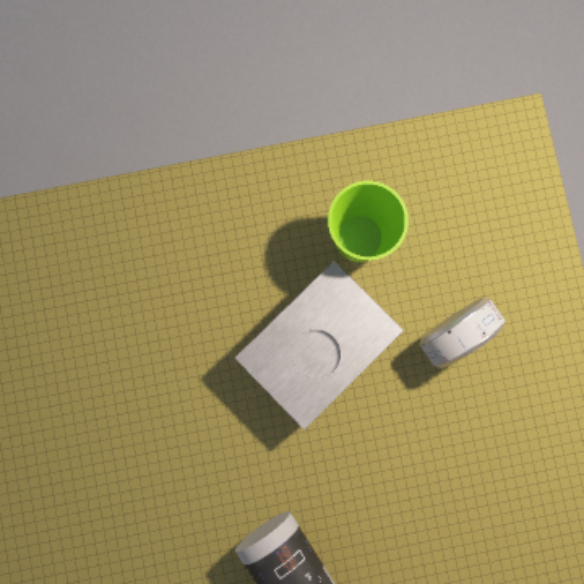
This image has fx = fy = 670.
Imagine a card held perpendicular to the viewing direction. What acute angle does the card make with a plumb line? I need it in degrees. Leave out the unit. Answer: 85
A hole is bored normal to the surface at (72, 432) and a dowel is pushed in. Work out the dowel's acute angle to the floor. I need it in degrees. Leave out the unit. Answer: 90
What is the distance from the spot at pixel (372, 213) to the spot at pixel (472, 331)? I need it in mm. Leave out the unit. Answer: 168
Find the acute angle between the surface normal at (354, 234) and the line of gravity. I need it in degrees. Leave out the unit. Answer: 0
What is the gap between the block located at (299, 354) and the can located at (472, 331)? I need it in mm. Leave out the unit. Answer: 21
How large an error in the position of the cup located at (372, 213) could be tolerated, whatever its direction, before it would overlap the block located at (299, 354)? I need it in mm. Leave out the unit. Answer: 12
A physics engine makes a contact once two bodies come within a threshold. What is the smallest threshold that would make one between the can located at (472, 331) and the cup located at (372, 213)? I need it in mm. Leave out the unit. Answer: 90
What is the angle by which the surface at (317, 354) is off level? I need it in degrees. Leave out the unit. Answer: 0
